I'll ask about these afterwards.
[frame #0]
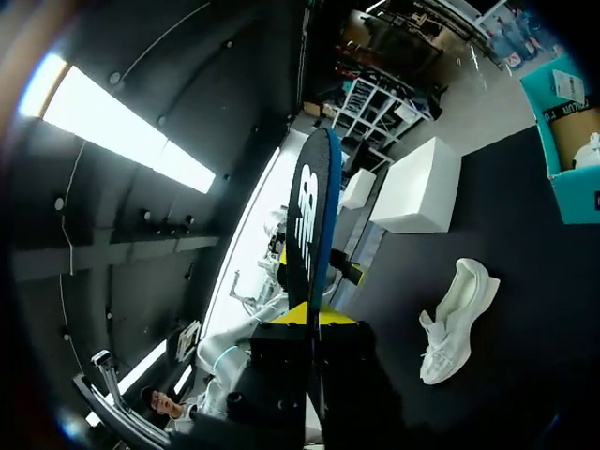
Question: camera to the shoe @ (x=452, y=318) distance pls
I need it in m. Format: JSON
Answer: {"result_m": 0.28}

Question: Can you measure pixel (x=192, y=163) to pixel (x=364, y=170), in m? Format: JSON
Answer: {"result_m": 1.72}

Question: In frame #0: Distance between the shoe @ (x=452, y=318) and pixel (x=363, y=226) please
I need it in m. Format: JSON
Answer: {"result_m": 1.15}

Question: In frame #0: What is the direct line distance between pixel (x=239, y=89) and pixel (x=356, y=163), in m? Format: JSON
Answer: {"result_m": 2.71}

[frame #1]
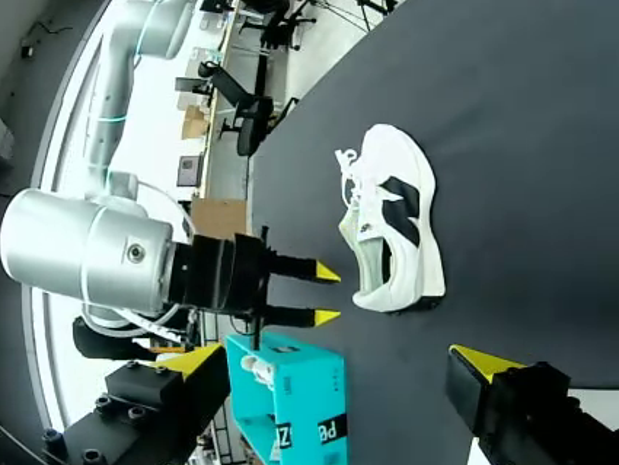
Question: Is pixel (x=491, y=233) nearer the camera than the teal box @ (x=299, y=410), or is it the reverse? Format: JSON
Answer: {"result": "pixel (x=491, y=233)"}

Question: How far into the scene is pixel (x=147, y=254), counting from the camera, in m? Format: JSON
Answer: {"result_m": 0.24}

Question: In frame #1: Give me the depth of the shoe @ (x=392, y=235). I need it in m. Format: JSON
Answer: {"result_m": 0.38}

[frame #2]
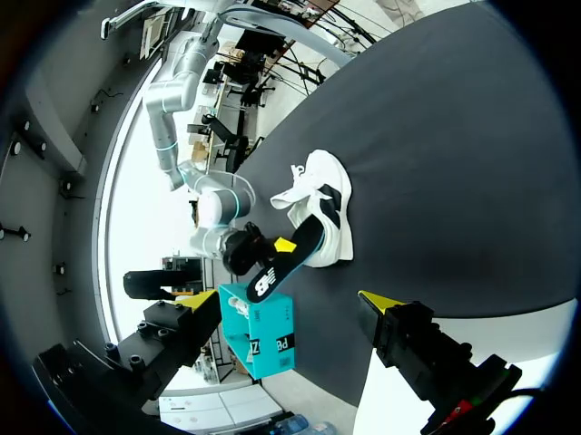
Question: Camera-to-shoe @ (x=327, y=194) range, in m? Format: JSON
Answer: {"result_m": 0.41}

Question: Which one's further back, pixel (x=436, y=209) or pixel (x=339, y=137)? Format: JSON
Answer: {"result": "pixel (x=339, y=137)"}

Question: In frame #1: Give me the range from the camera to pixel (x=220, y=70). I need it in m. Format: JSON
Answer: {"result_m": 2.40}

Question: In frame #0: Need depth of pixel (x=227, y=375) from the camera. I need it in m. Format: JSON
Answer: {"result_m": 0.38}

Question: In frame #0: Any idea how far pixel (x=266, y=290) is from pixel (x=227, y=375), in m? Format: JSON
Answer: {"result_m": 1.55}

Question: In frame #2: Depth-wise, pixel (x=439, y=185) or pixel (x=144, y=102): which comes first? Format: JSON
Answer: {"result": "pixel (x=439, y=185)"}

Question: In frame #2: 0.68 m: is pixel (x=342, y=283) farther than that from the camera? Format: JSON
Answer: {"result": false}

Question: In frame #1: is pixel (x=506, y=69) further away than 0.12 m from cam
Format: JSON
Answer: {"result": true}

